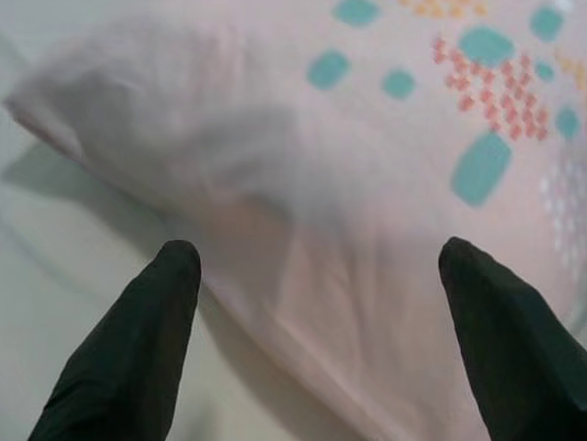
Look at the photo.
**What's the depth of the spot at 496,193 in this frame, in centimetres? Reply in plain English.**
From the viewpoint of this photo, the spot at 496,193 is 20.3 cm away.

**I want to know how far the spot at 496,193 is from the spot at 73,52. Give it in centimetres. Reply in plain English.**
The estimated distance from the spot at 73,52 to the spot at 496,193 is 24.7 cm.

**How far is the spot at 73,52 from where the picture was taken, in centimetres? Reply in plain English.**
From the viewpoint of this photo, the spot at 73,52 is 25.1 cm away.

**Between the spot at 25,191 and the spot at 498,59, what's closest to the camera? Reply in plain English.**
Depth-wise, of the spot at 25,191 and the spot at 498,59, the nearer is the spot at 498,59.

